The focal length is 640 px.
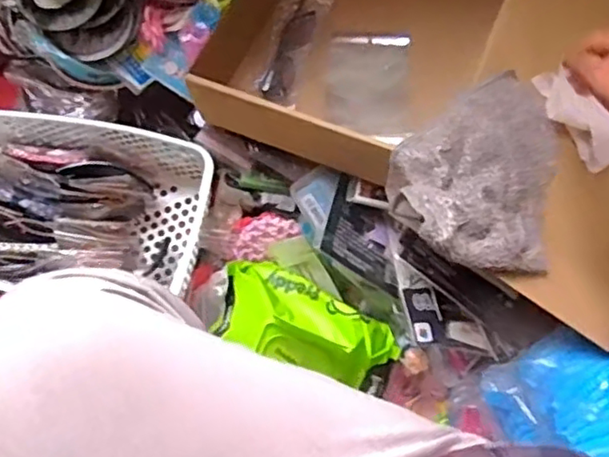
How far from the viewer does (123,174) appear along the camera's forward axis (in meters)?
0.78

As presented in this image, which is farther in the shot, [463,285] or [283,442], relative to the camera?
[463,285]

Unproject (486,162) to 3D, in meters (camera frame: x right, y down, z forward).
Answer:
(0.171, -0.062, 0.591)

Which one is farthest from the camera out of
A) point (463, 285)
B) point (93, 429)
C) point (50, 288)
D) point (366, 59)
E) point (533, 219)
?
point (366, 59)

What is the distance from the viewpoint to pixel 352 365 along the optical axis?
0.68m

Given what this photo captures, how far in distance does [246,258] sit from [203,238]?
6.5cm

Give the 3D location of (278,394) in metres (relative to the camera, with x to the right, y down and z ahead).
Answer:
(-0.013, 0.088, 0.349)

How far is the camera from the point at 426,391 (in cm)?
72.8

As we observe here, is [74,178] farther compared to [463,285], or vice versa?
[74,178]

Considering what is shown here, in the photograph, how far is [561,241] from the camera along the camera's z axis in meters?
0.62

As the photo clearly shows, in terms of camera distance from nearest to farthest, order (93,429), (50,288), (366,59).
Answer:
1. (93,429)
2. (50,288)
3. (366,59)

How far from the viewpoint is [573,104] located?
617 mm

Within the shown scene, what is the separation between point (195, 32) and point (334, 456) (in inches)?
18.84

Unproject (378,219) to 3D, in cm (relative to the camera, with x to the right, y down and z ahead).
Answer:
(8.0, -1.0, 68.8)

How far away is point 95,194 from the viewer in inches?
30.51

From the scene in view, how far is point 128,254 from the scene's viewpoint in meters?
0.79

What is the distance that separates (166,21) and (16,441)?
0.53 metres

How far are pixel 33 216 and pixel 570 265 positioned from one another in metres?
0.60

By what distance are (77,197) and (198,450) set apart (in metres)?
0.53

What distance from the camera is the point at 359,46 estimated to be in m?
0.73

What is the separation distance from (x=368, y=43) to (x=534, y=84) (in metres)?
0.20

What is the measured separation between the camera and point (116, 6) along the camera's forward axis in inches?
26.59

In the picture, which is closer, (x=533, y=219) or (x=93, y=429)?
(x=93, y=429)
